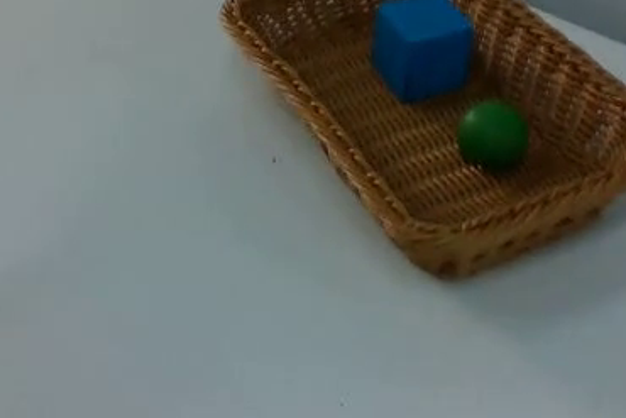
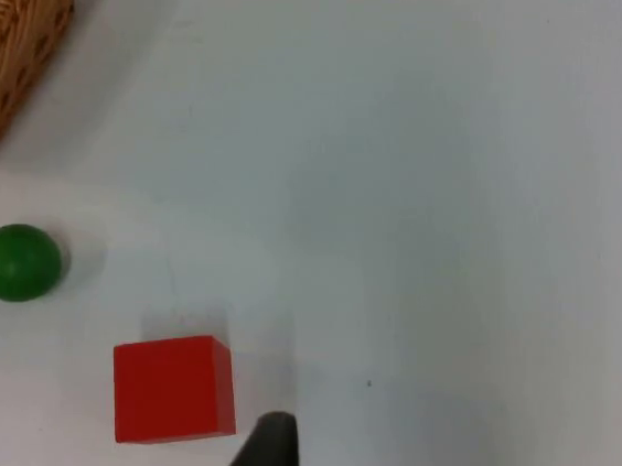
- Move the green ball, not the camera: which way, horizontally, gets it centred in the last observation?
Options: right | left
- right
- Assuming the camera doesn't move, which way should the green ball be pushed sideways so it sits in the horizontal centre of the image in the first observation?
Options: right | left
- left
